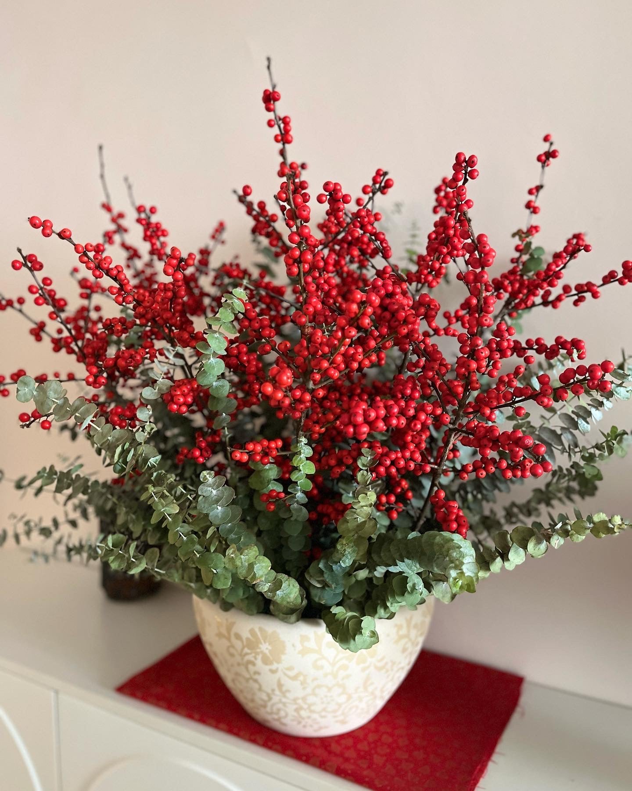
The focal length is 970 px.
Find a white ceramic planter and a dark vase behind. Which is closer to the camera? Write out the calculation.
White ceramic planter: at (307, 668), depth ~ 95.3 cm
Dark vase behind: at (126, 581), depth ~ 138.1 cm
Depths: 95.3 < 138.1
Answer: white ceramic planter
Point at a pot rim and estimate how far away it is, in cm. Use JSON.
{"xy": [301, 619], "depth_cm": 95.2}
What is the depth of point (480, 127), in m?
1.130
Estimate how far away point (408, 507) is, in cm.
101.3
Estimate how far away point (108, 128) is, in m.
1.422
